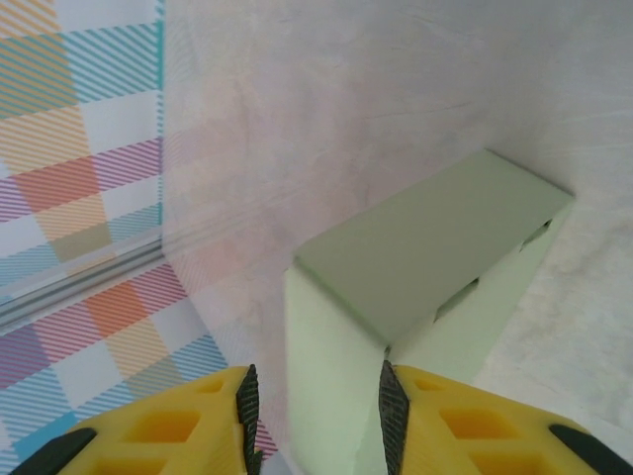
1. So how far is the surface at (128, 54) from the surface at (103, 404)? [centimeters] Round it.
Approx. 58 centimeters
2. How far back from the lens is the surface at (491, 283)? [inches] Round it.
Approx. 5 inches
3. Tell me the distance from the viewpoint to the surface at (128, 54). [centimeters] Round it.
Approx. 40 centimeters
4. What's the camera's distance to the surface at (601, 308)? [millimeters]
Approx. 149 millimeters
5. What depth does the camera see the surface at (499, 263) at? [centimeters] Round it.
Approx. 12 centimeters
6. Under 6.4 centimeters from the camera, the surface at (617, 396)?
Nope
